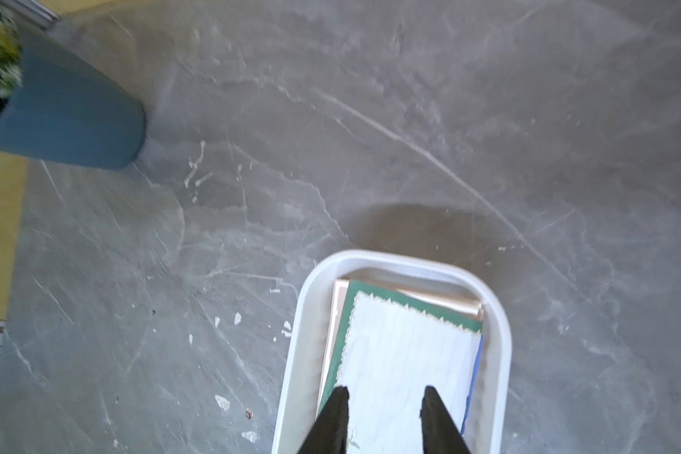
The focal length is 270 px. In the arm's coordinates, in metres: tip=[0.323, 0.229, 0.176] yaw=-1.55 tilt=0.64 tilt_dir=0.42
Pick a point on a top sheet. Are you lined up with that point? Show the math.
Top sheet: at (406, 359)
Going straight down, the gripper lands at: (422, 336)
Error right in the picture ≈ -0.012 m
Error up in the picture ≈ -0.017 m
Picture right, in the arm's axes = (cos(yaw), sin(yaw)) = (cos(-1.55), sin(-1.55)) = (0.021, -1.000)
Picture up, in the arm's axes = (-sin(yaw), cos(yaw)) = (1.000, 0.021)
Move = error right × picture right + error up × picture up = -0.012 × (0.021, -1.000) + (-0.017) × (1.000, 0.021) = (-0.017, 0.012) m
New position = tip + move = (0.323, 0.229) + (-0.017, 0.012) = (0.306, 0.241) m
Distance to move = √((-0.017)² + 0.012²) = 0.021 m
Lined up (within 0.02 m)? 0.021 ≥ 0.02, so no
